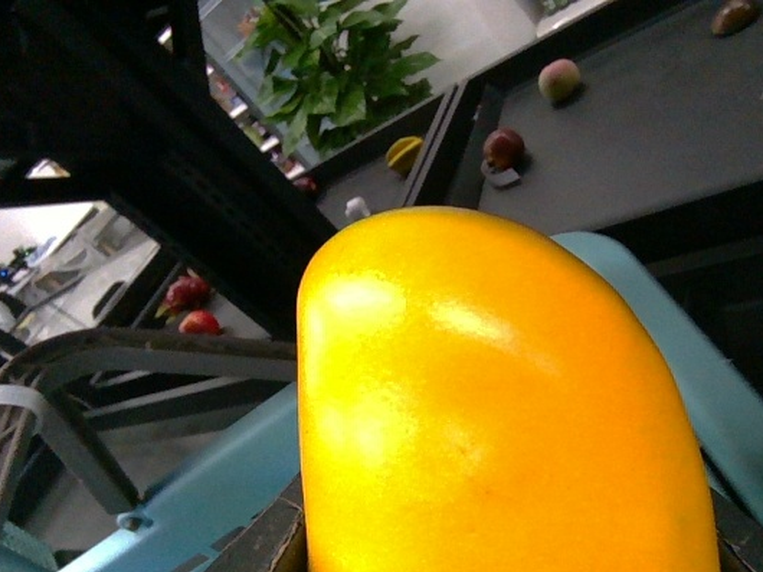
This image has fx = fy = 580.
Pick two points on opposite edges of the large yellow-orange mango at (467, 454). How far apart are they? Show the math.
Actual size ≈ 5.2 cm
Endpoints: (301, 464), (697, 442)
Apparent size = sqrt((697 - 301)^2 + (464 - 442)^2) = 397 px
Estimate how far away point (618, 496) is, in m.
0.066
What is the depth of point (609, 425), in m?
0.067
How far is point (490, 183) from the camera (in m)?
1.132
